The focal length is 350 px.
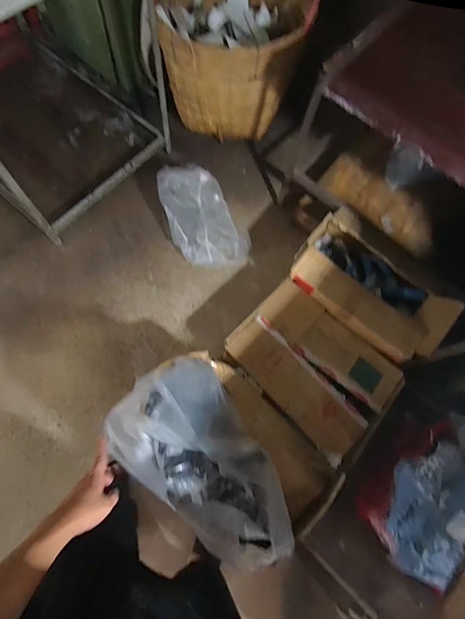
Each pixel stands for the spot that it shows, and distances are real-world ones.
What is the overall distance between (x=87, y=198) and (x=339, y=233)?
3.582 feet

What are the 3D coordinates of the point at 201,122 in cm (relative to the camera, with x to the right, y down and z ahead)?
(-14.9, -90.2, 165.7)

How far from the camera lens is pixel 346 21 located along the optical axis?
5.048ft

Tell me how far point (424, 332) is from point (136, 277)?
1.12 m

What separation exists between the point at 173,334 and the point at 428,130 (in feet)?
3.73

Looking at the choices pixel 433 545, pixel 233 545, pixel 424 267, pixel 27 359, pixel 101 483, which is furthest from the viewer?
pixel 424 267

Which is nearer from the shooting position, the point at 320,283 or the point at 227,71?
the point at 320,283

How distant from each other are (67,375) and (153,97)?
1426 millimetres

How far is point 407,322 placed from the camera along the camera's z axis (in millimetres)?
1220

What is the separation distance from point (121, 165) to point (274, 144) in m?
0.78

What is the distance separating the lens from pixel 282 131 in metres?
1.82

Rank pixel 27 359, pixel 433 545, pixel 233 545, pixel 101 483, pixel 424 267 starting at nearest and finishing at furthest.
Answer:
1. pixel 101 483
2. pixel 233 545
3. pixel 433 545
4. pixel 27 359
5. pixel 424 267

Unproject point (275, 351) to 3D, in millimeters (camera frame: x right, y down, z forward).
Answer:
(141, 137, 1174)

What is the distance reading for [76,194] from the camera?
154.5 centimetres

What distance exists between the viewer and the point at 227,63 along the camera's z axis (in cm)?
136.7

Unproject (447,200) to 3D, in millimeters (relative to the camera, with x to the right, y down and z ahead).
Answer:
(897, -459, 1489)

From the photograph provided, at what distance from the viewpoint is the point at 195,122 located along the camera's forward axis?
5.442ft

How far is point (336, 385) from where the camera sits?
3.948 feet

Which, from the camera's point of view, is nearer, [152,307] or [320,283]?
[320,283]

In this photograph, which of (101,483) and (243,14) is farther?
(243,14)

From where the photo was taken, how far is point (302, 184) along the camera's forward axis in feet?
5.23

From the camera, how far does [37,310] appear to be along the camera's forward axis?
1457mm

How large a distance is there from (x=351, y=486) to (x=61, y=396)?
1.20 meters
